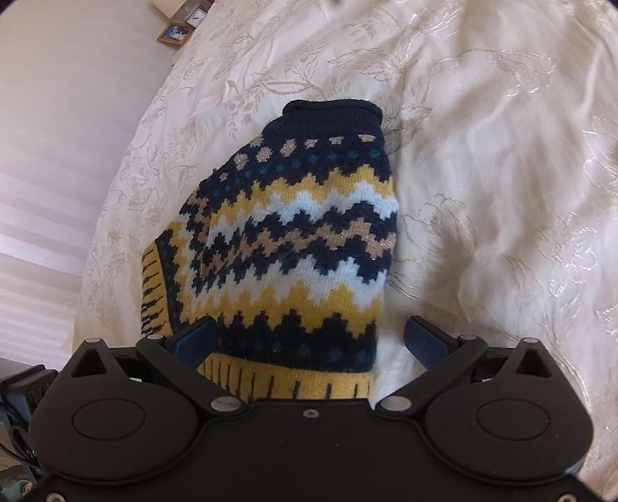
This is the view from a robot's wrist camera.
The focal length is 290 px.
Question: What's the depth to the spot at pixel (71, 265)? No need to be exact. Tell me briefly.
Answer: The spot at pixel (71, 265) sits about 101 centimeters away.

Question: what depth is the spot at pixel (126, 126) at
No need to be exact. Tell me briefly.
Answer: Maybe 116 centimeters.

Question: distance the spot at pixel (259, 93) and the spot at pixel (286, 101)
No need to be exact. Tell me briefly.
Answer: My estimate is 4 centimeters.

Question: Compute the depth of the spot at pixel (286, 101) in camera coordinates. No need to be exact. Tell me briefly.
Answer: 21 centimeters from the camera.

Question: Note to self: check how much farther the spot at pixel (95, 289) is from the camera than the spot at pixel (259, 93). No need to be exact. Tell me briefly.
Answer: 22 centimeters farther.

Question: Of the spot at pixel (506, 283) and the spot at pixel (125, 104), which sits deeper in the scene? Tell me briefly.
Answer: It's the spot at pixel (125, 104).

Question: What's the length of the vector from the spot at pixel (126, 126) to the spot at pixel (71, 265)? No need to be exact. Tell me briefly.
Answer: It comes to 76 centimeters.

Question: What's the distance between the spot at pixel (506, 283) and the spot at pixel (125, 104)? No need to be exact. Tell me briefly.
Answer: roughly 170 centimeters

